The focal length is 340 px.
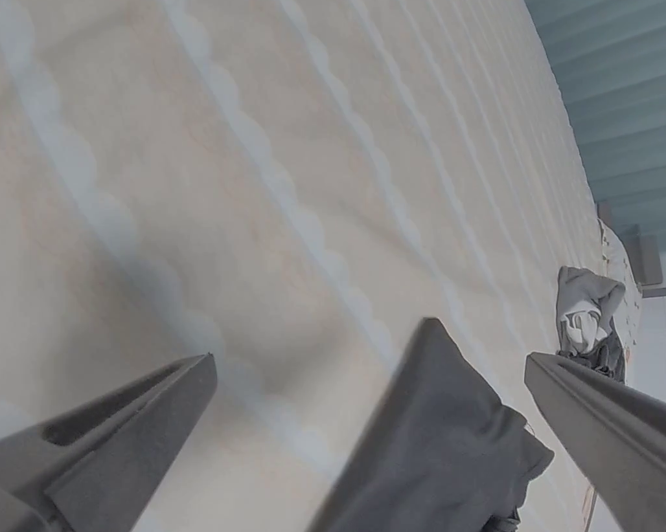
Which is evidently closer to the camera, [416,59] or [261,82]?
[261,82]

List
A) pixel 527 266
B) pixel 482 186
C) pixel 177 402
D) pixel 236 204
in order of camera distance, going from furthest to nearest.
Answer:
pixel 527 266 → pixel 482 186 → pixel 236 204 → pixel 177 402

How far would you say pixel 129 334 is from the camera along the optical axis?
0.119 m

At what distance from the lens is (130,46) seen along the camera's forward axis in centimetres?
11.5

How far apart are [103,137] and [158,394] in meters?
0.099

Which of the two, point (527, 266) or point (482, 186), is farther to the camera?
point (527, 266)

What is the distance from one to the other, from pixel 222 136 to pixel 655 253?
2.013 metres

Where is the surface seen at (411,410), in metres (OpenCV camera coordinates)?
(0.048, 0.095, 0.211)

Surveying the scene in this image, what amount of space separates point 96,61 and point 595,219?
1403 mm

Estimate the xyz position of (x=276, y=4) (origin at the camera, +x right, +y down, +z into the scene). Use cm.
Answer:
(-3.8, -15.5, 16.4)

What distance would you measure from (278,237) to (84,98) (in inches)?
4.16

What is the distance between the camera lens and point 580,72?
3.368ft

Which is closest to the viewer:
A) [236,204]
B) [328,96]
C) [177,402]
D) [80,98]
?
[177,402]

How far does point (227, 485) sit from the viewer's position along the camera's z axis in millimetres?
141

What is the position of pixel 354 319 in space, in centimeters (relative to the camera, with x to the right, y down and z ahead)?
(1.2, 3.1, 19.9)

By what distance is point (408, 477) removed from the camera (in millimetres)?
206

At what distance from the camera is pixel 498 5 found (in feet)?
1.664

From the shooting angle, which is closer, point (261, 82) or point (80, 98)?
point (80, 98)

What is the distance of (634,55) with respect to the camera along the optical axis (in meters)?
0.846

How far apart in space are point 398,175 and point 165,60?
0.166m

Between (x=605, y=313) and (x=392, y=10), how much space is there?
0.600 meters

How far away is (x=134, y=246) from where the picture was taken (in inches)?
4.79

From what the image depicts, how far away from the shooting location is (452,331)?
27.1 centimetres
